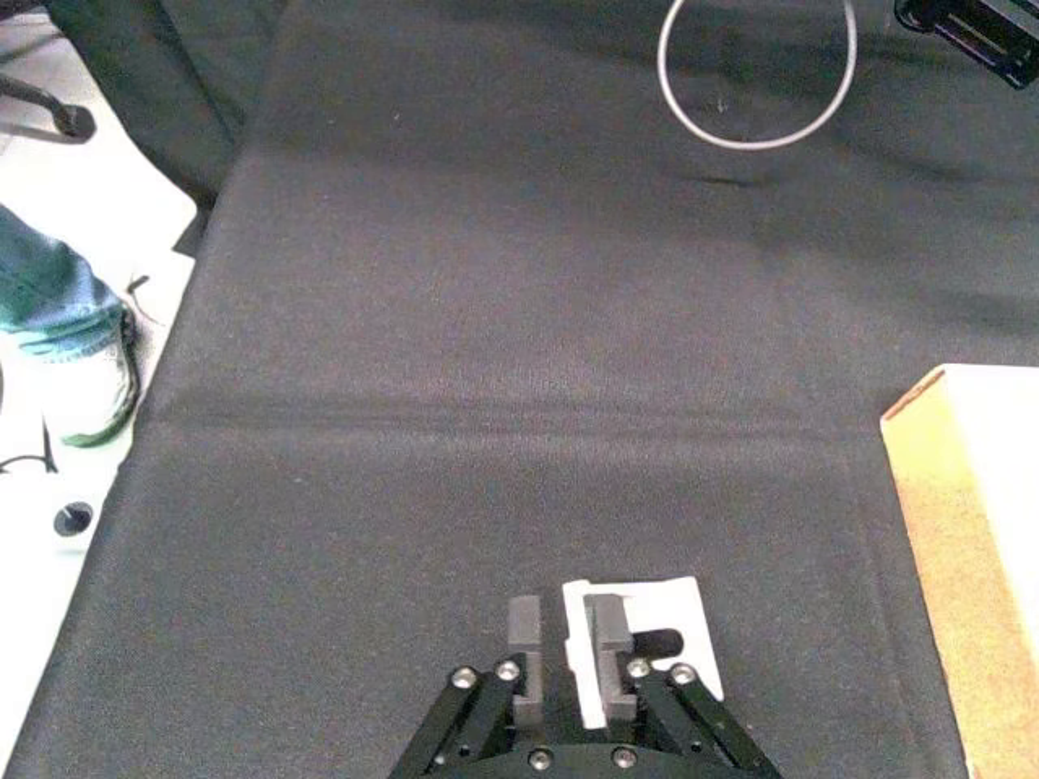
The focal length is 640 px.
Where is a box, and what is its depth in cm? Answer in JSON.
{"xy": [974, 537], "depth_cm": 19.2}
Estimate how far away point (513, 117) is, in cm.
31.1
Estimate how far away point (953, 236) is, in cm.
29.2
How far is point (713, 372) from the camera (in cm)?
24.9
